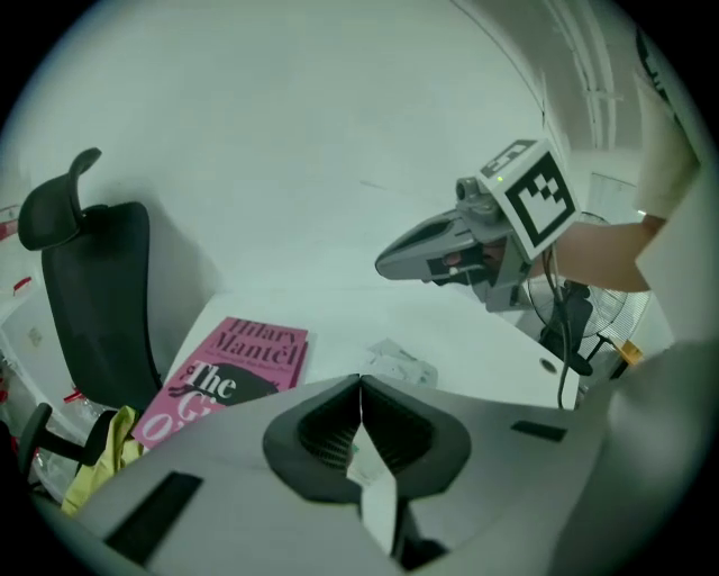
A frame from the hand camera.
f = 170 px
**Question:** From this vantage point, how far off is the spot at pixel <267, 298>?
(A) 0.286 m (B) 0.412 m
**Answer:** (B)

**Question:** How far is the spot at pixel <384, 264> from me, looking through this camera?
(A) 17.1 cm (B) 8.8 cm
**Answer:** (A)

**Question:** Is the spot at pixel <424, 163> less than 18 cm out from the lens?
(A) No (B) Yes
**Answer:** (A)

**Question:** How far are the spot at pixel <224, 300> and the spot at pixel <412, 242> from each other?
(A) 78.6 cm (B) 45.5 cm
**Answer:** (B)

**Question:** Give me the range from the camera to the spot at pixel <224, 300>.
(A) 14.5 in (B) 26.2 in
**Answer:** (A)

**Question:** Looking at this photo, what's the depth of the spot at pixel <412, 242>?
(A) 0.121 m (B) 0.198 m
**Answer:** (B)

